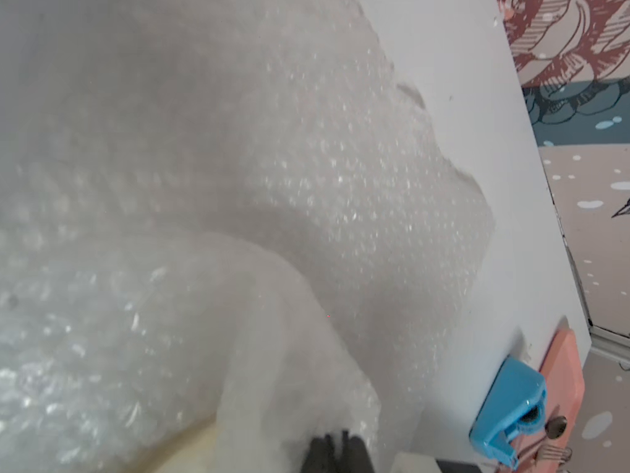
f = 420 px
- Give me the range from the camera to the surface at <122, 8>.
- 5.2 in.
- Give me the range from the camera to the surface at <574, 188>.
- 19.2 in.
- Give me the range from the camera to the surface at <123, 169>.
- 5.6 in.
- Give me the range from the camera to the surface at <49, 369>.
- 5.6 in.
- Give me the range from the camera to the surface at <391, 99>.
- 8.9 in.
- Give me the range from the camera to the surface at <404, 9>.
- 8.8 in.
